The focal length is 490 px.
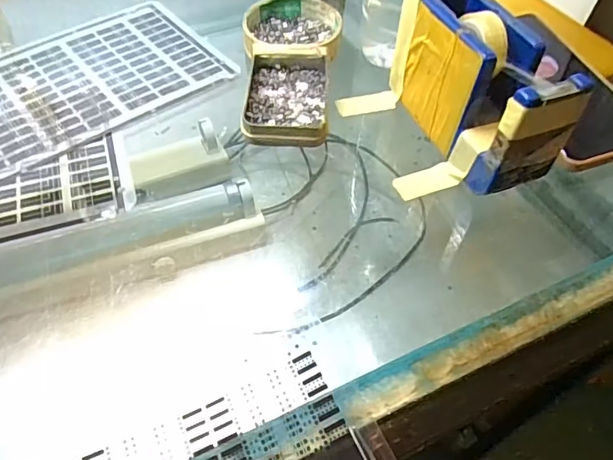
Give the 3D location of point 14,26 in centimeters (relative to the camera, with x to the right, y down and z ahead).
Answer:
(-36.8, -25.6, 61.8)

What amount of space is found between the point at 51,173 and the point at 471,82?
0.277 metres

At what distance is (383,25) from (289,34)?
0.086 m

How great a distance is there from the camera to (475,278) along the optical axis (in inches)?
18.87

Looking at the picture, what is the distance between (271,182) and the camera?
1.844 feet

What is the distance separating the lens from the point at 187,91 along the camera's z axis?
0.388m

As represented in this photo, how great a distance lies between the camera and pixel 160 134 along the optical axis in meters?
0.605

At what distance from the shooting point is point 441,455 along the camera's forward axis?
3.014ft

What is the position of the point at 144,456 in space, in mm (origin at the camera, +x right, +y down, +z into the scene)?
(-74, 104, 220)

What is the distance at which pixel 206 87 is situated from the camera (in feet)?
1.288

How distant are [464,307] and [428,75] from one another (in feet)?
0.736

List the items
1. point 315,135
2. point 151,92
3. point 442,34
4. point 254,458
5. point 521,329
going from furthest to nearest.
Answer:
point 151,92
point 315,135
point 442,34
point 521,329
point 254,458

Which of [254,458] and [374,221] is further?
[374,221]

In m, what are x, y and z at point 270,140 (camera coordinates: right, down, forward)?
(-0.025, -0.063, 0.346)

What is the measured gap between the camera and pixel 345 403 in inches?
9.59

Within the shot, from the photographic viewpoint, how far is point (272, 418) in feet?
0.739

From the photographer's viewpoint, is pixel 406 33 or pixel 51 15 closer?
pixel 406 33

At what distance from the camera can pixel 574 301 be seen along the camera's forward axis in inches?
11.20

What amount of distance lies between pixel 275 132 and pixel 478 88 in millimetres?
133

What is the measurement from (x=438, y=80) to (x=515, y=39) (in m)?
0.049

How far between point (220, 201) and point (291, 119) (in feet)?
0.435

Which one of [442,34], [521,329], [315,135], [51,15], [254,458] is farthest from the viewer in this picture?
[51,15]

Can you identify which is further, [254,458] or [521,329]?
[521,329]
